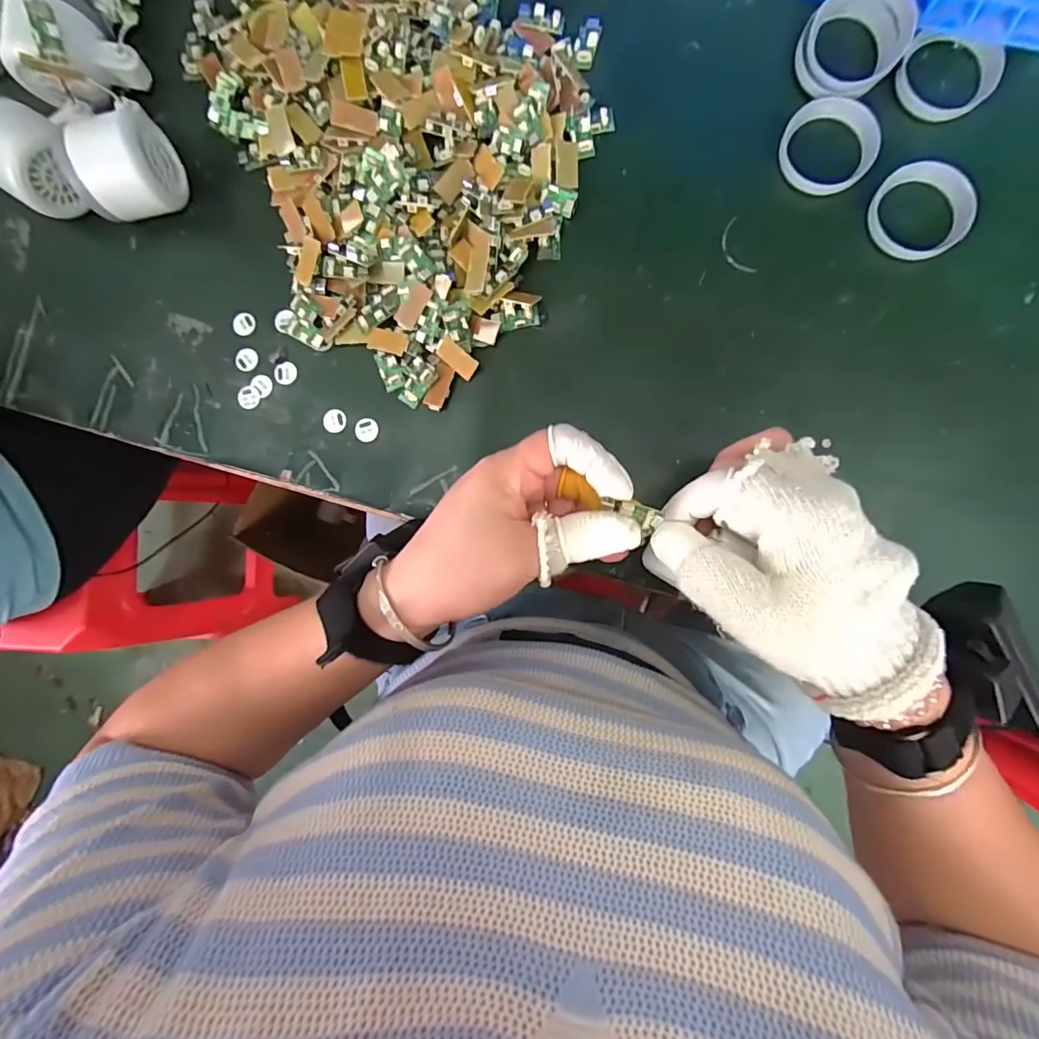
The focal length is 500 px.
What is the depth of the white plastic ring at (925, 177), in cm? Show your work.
Opposite edges: (867, 210), (977, 210)
Real size ≈ 7.0 cm
Apparent size = 977 − 867 = 110 px
Distance = focal length × real size ÷ apparent size = 500 × 7.0 ÷ 110 = 31.8 cm
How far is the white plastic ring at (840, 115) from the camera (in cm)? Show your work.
Opposite edges: (779, 145), (881, 145)
Real size ≈ 6.8 cm
Apparent size = 881 − 779 = 102 px
Distance = focal length × real size ÷ apparent size = 500 × 6.8 ÷ 102 = 33.3 cm
